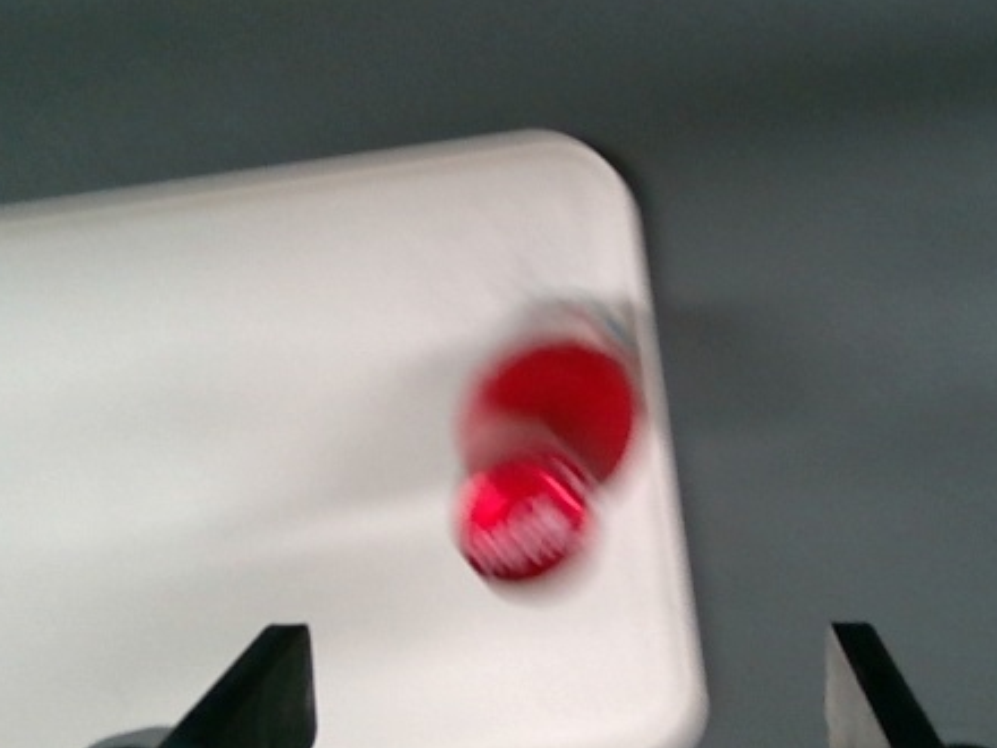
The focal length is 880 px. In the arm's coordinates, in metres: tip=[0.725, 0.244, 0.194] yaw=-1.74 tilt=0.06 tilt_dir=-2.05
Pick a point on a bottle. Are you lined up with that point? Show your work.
Bottle: at (538, 463)
Spot straight below the gripper: (563, 488)
Error right in the image ≈ -0.007 m
Error up in the image ≈ 0.006 m
Image right, in the arm's axes = (cos(yaw), sin(yaw)) = (cos(-1.74), sin(-1.74)) = (-0.168, -0.986)
Image up, in the arm's axes = (-sin(yaw), cos(yaw)) = (0.986, -0.168)
Move = error right * image right + error up * image up = -0.007 * (-0.168, -0.986) + 0.006 * (0.986, -0.168) = (0.007, 0.006) m
Target = tip + move = (0.725, 0.244) + (0.007, 0.006) = (0.732, 0.250) m
Distance to move = sqrt(0.007^2 + 0.006^2) = 0.009 m
Lined up (within 0.02 m)? 0.009 < 0.02, so yes
